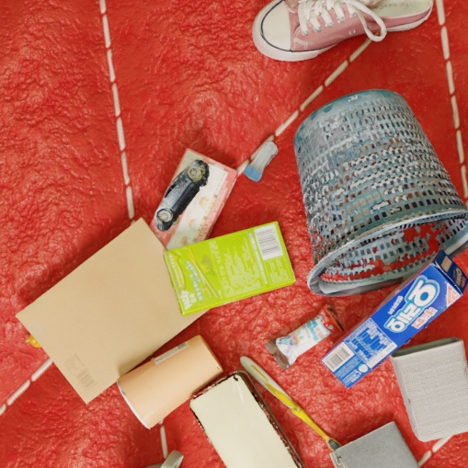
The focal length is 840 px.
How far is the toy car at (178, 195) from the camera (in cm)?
108.1
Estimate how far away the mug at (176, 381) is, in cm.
109.9
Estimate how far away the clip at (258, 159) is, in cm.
112.1
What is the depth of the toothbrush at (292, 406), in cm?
111.8
